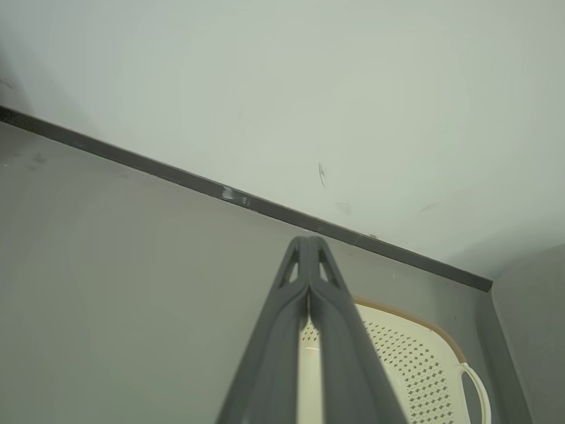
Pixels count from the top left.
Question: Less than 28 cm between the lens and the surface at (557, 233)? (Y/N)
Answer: N.

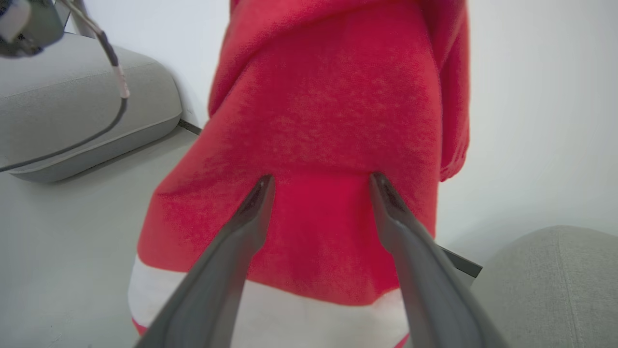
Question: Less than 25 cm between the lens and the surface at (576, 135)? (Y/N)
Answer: N.

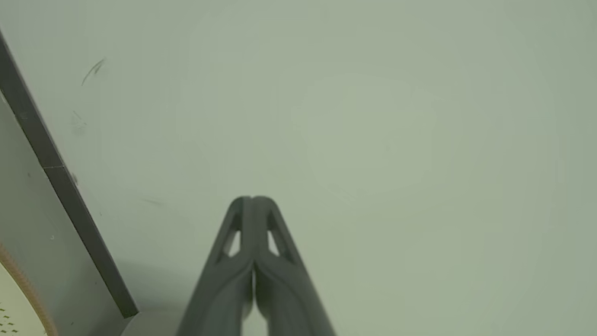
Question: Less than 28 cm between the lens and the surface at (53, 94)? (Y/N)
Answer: N.

